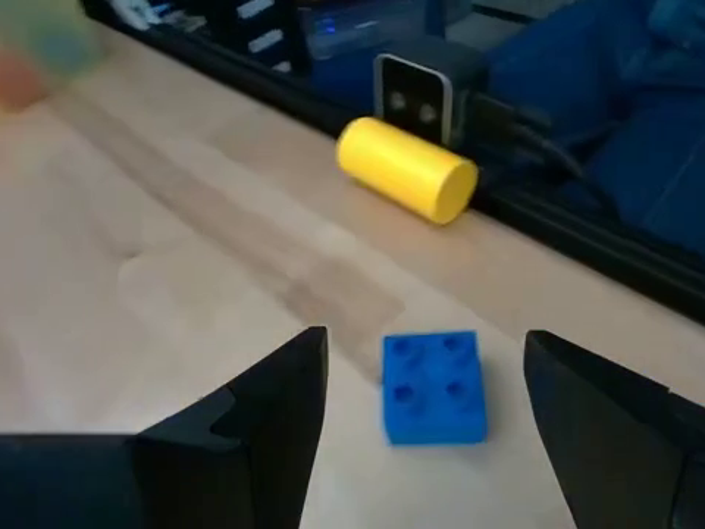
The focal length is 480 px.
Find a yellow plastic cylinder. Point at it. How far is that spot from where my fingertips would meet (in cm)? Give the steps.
Where the fingertips would meet: pixel (415, 352), depth ≈ 11.0 cm
Yellow plastic cylinder: pixel (420, 175), depth ≈ 20.5 cm
Forward = object depth - fingertip depth = 20.5 - 11.0 = 9.5 cm
Right of the fingertips ≈ 1.1 cm
Down from the fingertips ≈ -5.9 cm
Distance = sqrt(forward^2 + right^2 + down^2) = sqrt(9.5^2 + 1.1^2 + (-5.9)^2) = 11.2 cm
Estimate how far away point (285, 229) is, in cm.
23.2
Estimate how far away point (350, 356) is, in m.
0.184
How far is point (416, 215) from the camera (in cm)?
22.6
